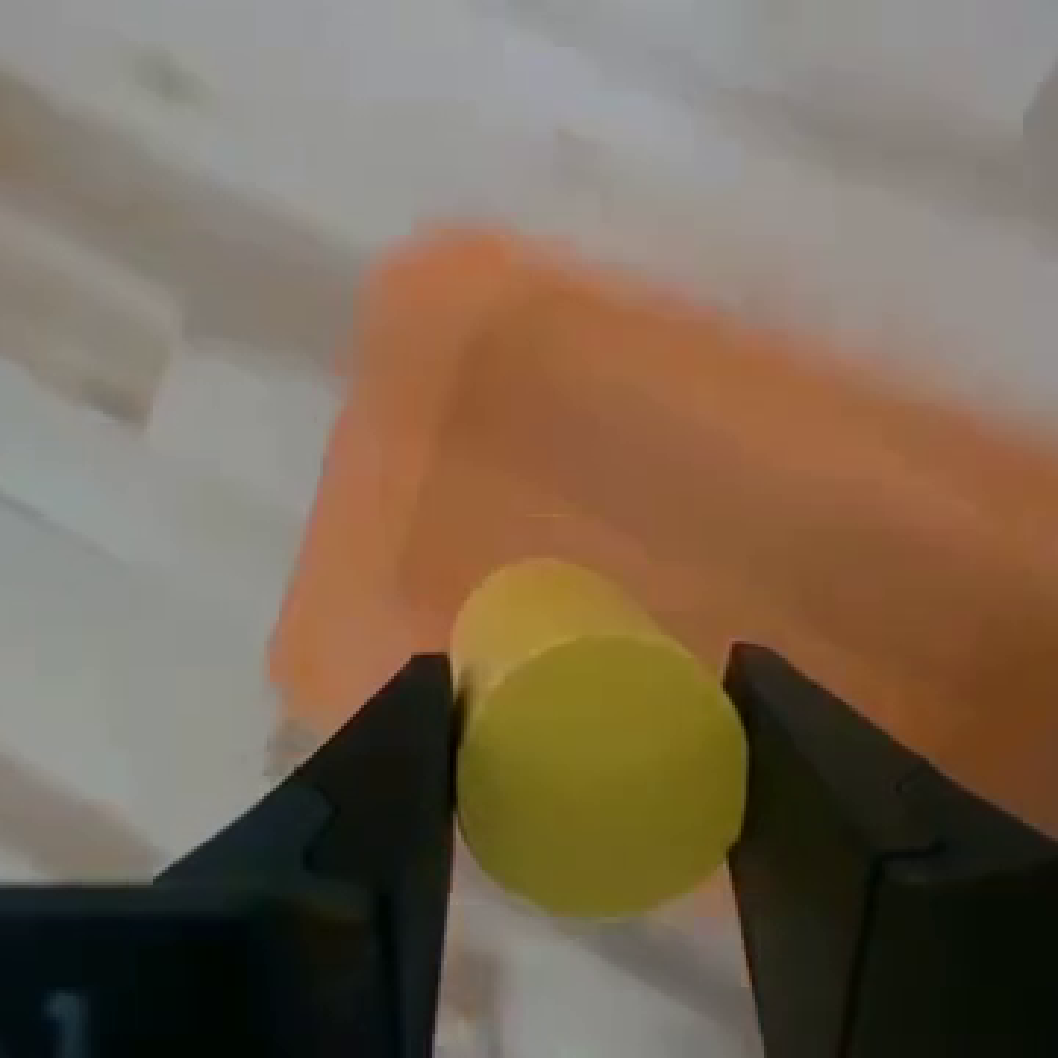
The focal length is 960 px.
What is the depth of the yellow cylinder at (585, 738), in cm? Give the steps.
Actual span: about 2.6 cm
Edge pixels: (460, 743), (745, 732)
Span in the image = sqrt((745 - 460)^2 + (743 - 732)^2) = 285 px
Distance = focal length * actual span / span in the image = 960 * 2.6 / 285 = 8.8 cm
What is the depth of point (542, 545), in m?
0.281
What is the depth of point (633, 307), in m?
0.261
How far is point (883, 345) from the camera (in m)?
0.250
